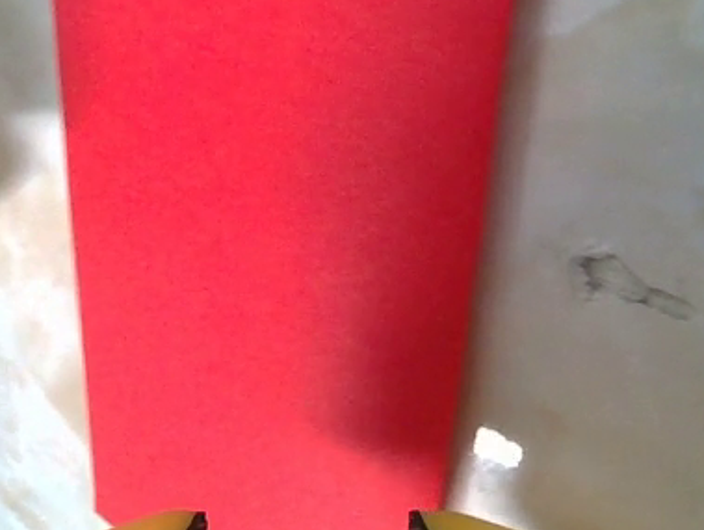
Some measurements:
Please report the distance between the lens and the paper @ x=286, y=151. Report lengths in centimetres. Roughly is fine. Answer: 11
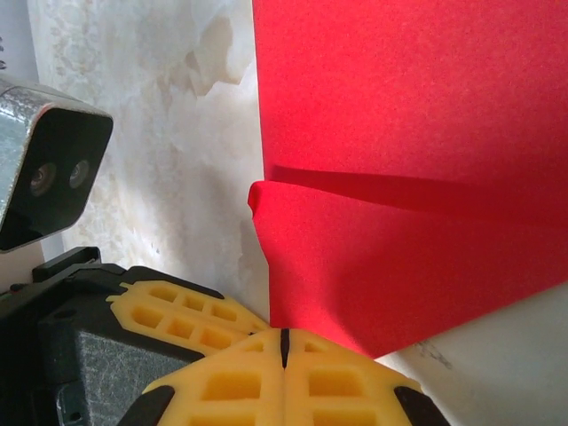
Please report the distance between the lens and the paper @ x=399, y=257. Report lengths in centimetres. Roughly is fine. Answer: 8
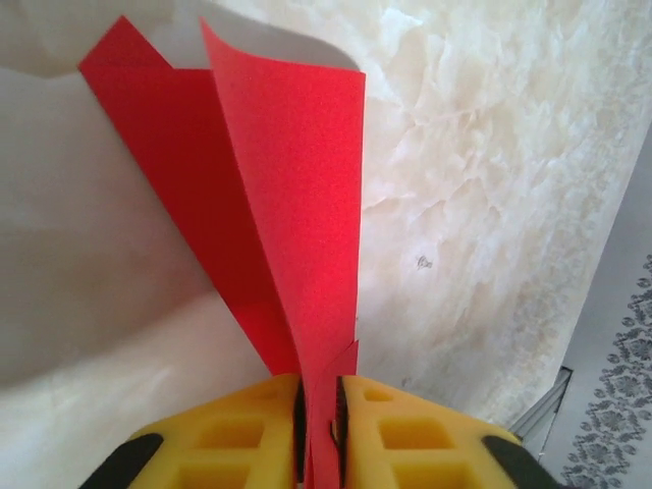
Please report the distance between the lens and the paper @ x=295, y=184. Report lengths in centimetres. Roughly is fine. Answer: 11
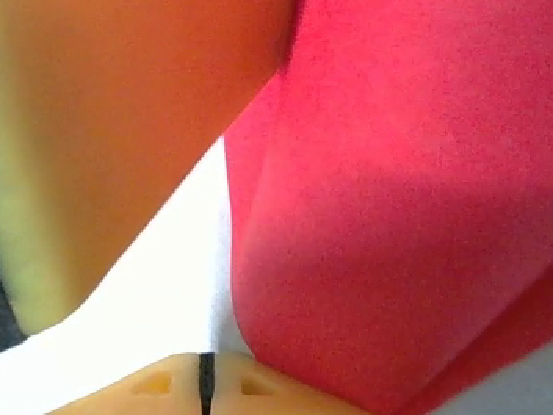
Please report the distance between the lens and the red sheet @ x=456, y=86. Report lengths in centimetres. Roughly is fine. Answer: 6
